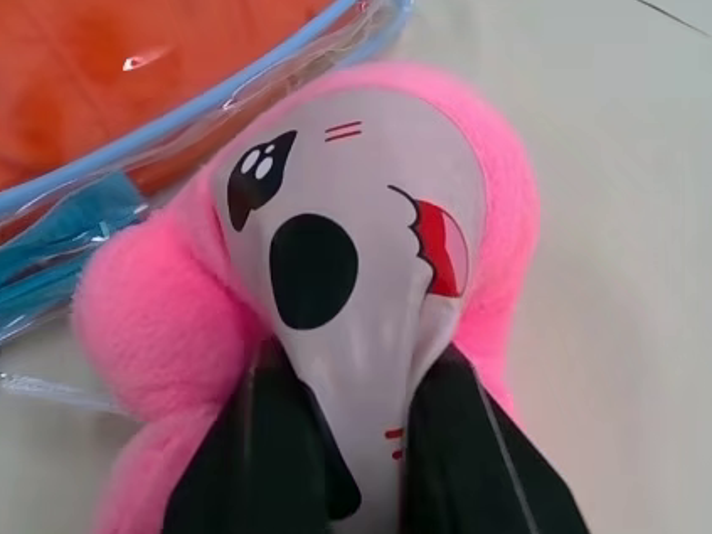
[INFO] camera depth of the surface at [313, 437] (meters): 0.061
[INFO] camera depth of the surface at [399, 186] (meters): 0.075
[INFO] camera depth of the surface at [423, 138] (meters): 0.083
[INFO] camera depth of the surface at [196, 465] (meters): 0.061
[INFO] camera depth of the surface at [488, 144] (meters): 0.095
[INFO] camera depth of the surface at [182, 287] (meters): 0.091
